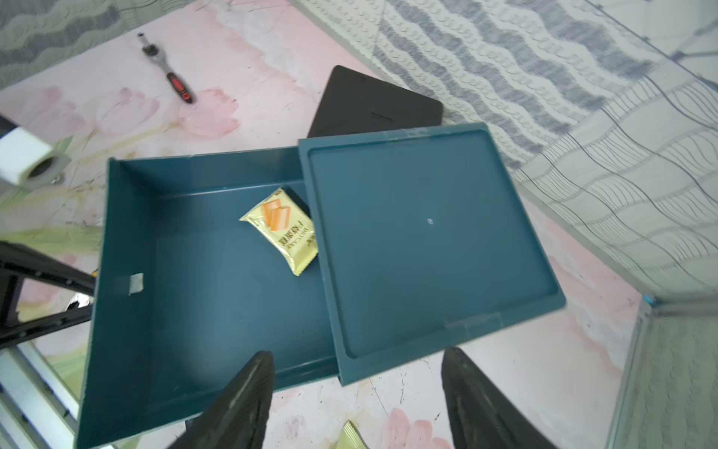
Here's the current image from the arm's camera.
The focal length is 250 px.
**fingers to the yellow-beige wrapped cookie packet at [279, 229] how far
Answer in cm. Round it.**
My estimate: 17 cm.

**Please find the distance between the teal case at [427, 233] and the gripper's fingertips. Answer in cm. Round it.**
My estimate: 14 cm.

